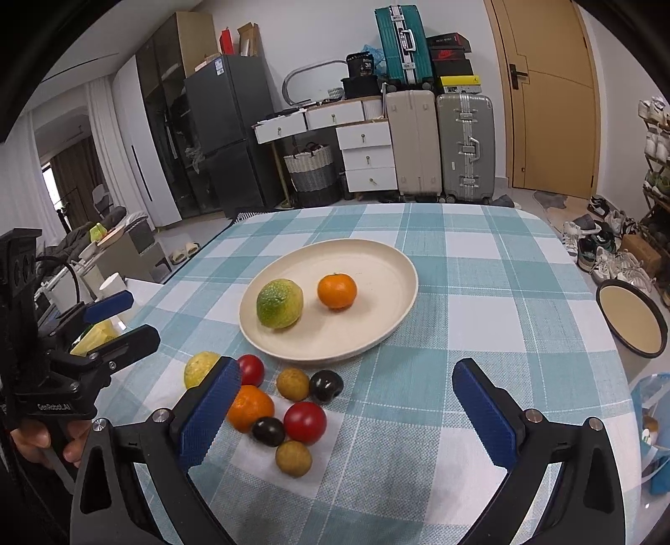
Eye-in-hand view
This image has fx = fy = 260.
Q: Find the distance between point column 235, row 194 and the camera.
Options: 129.2 cm | 210.4 cm
A: 210.4 cm
Q: Estimate the camera's range to the green-yellow citrus at column 279, row 304.
Options: 10.0 cm | 38.1 cm | 15.6 cm | 24.4 cm
A: 24.4 cm
Q: Depth comparison between the worktop at column 482, row 294 and point column 504, row 395: which is farther?
Options: point column 504, row 395 | the worktop at column 482, row 294
A: the worktop at column 482, row 294
